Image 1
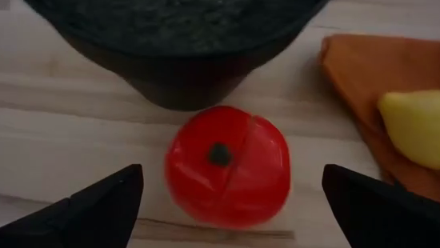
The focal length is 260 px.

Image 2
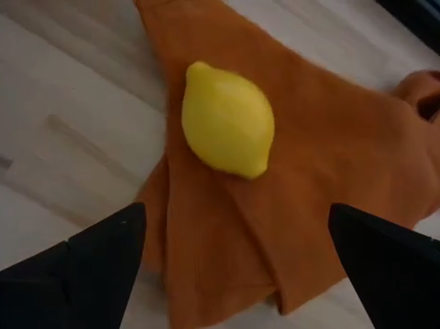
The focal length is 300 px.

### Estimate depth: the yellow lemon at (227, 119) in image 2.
approximately 132 millimetres

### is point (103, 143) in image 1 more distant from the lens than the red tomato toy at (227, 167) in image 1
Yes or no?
yes

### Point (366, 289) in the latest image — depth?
approximately 86 millimetres

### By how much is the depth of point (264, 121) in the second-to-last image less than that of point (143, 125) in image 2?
39 millimetres

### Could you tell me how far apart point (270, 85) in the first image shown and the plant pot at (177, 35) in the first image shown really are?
approximately 106 millimetres

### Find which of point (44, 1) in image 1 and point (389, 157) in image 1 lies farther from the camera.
point (389, 157) in image 1

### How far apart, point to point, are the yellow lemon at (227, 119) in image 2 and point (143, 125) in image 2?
approximately 52 millimetres

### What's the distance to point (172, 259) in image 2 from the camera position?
approximately 140 millimetres

